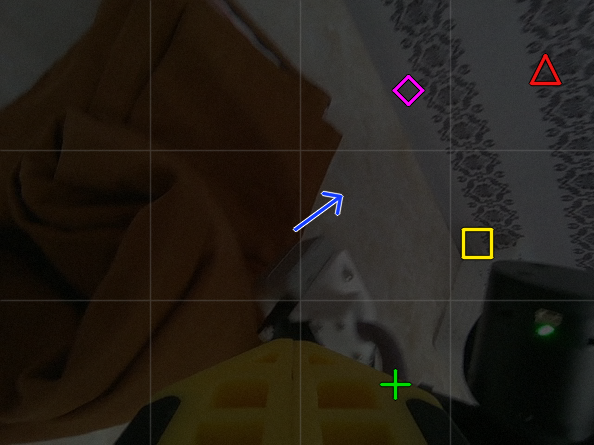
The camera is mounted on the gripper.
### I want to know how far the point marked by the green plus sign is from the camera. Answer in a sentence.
That's 69 millimetres.

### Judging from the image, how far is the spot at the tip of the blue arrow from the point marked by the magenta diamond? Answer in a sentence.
The distance is about 211 millimetres.

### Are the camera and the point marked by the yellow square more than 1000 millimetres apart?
no

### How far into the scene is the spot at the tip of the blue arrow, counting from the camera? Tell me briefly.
439 millimetres or so.

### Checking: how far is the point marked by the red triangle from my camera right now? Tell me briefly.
Depth: 423 millimetres.

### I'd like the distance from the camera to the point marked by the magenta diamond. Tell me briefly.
Roughly 522 millimetres.

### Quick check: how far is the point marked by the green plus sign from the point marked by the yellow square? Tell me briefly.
Straight line: 696 millimetres.

